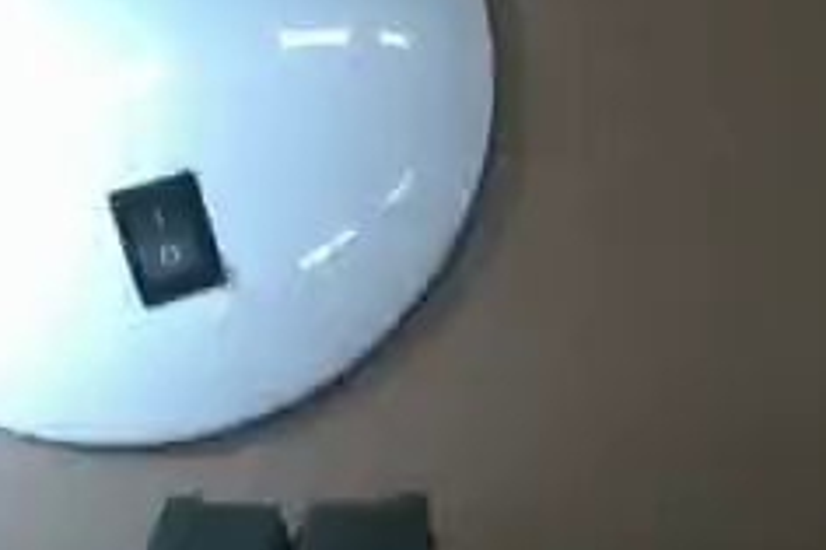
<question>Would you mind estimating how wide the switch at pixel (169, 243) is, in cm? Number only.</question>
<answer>1.6</answer>
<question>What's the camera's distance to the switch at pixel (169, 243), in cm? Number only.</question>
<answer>24.6</answer>
